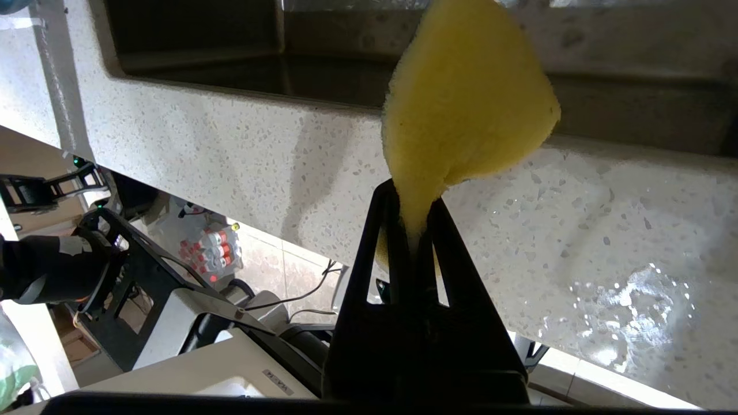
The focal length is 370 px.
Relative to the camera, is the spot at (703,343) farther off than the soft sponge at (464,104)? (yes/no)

Yes

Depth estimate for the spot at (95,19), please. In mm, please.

331 millimeters, roughly.

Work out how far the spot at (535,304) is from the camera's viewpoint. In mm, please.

The depth is 183 millimeters.

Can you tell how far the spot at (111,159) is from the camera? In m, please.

0.400 meters.

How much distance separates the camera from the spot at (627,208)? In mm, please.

That's 148 millimeters.

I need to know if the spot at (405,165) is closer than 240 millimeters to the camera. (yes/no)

Yes

